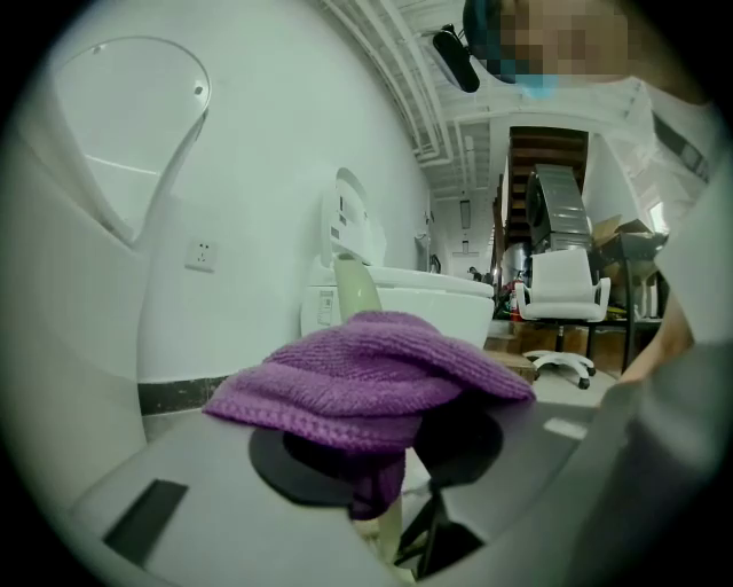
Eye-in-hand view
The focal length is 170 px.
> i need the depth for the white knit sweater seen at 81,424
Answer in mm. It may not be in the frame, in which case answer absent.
absent
> depth of the cloth seen at 367,378
Answer in mm. It may not be in the frame, in which case answer absent.
68mm
